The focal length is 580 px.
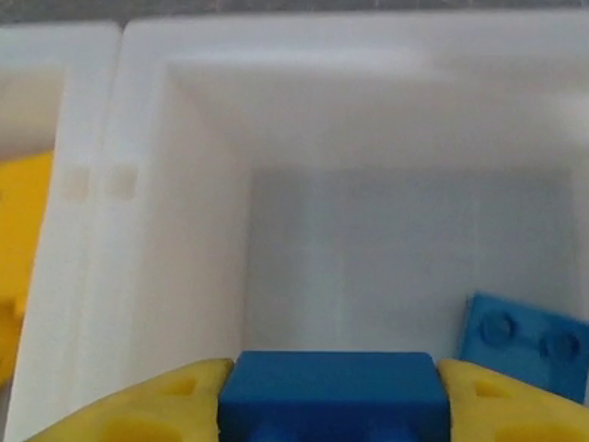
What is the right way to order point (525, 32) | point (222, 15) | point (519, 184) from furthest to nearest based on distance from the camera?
point (222, 15) > point (519, 184) > point (525, 32)

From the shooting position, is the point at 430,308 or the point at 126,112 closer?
the point at 126,112

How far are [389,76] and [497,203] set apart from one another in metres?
0.077

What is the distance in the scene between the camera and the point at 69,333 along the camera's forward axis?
11.0 cm

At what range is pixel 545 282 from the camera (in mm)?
168

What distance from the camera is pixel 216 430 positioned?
0.073 m

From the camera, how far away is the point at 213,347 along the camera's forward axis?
0.156 m

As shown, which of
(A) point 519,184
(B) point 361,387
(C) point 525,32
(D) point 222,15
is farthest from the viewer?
(D) point 222,15

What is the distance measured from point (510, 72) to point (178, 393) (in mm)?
83

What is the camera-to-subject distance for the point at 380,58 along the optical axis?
11.2 cm

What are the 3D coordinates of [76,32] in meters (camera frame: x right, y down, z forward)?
(-0.045, -0.040, 0.123)

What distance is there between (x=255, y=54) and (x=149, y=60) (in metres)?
0.022

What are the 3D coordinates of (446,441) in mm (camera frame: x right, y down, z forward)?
(19, 27, 73)

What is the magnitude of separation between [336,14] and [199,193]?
9.7 centimetres

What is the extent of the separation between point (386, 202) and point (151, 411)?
0.115 m

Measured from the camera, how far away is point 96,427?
7.4 cm

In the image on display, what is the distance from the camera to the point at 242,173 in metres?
0.177

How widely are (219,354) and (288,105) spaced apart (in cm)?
7.2

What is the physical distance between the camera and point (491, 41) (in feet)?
0.352

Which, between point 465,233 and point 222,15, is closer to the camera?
point 465,233

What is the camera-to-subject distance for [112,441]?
7.3cm

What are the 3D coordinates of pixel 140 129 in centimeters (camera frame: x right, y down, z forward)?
(-3.0, -1.8, 11.5)

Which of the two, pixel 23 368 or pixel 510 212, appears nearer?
pixel 23 368
